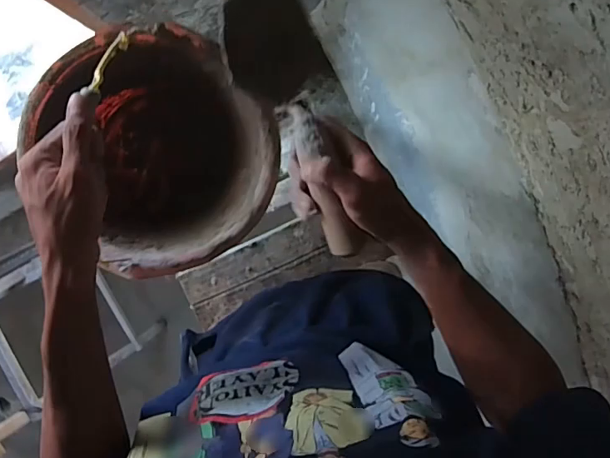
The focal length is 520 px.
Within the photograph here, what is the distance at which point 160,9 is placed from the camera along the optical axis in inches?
47.13

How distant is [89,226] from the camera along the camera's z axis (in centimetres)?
34.2

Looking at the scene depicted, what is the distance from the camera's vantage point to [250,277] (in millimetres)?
834

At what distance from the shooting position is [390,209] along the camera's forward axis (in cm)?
43.3

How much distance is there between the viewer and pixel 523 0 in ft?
2.166

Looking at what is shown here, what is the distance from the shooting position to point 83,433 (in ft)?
1.216

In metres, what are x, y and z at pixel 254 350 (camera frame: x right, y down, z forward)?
(-0.048, 0.126, 0.518)

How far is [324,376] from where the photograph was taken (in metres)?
0.398

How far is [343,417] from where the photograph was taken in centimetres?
32.6

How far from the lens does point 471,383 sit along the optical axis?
0.443 meters
